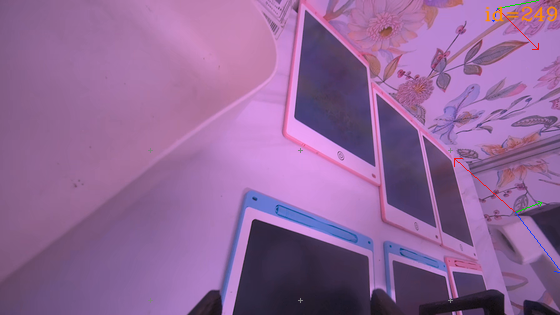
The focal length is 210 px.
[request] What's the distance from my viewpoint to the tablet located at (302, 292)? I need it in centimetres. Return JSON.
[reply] {"answer_cm": 20.0}
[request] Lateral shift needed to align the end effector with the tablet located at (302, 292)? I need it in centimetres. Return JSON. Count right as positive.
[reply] {"right_cm": 0.5}
